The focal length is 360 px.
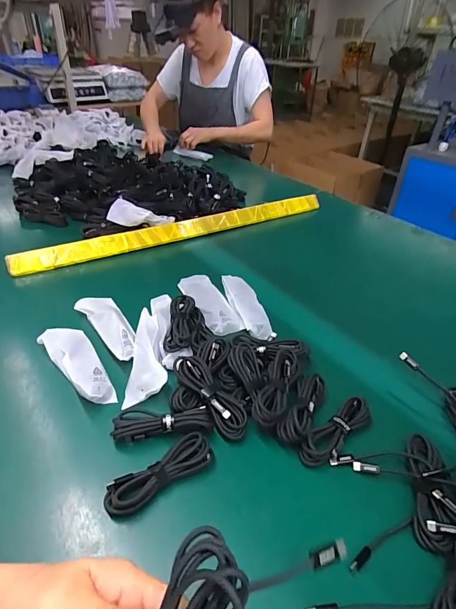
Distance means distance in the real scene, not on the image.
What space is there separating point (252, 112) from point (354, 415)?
49.98 inches

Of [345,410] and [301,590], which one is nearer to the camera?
[301,590]

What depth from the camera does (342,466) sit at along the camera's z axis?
38.5 centimetres

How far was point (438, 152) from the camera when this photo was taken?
2.159m

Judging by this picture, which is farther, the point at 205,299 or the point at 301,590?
the point at 205,299

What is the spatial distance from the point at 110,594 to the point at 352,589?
0.211 m

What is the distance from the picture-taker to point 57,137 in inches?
45.61

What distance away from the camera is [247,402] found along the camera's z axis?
0.425 meters

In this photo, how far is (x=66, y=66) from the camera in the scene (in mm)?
1527

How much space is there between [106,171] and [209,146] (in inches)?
21.97

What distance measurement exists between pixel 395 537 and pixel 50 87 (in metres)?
2.019

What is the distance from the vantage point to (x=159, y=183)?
895mm

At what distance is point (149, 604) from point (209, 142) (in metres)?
1.400

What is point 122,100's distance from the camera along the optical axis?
72.63 inches

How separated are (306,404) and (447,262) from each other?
0.606 meters

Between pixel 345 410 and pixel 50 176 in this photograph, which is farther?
pixel 50 176

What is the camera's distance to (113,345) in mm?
492

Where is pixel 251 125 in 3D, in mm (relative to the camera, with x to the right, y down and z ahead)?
(86, -664, 1332)

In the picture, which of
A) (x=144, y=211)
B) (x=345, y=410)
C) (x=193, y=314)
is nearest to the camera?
(x=345, y=410)

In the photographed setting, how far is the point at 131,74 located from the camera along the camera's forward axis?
1.852 metres

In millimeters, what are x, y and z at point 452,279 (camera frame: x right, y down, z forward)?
(498, -55, 795)

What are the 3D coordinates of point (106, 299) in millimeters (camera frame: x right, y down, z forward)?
(-199, -8, 586)

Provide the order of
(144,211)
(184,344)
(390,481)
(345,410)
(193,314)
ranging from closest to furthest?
(390,481), (345,410), (184,344), (193,314), (144,211)
